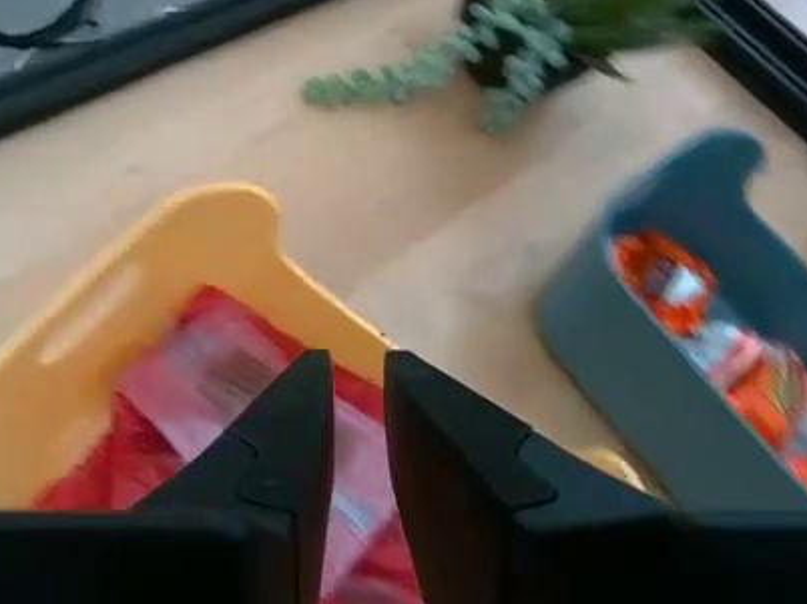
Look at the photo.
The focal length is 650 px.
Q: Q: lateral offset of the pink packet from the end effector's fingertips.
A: left: 2.1in
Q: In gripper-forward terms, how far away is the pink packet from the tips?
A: 5.1in
